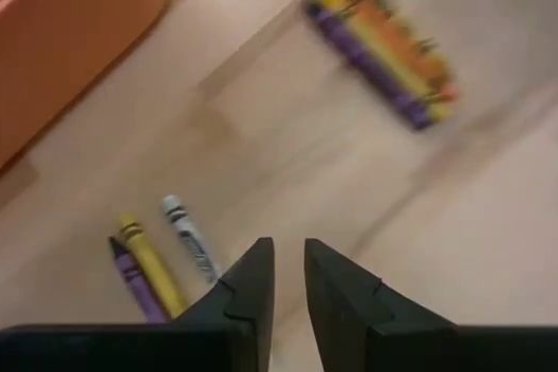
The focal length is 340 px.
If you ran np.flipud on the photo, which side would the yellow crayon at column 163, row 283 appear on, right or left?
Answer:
Left.
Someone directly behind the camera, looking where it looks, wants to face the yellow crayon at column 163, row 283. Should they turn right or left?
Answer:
Left.
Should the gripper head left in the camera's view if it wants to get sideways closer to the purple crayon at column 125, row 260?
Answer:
Yes.
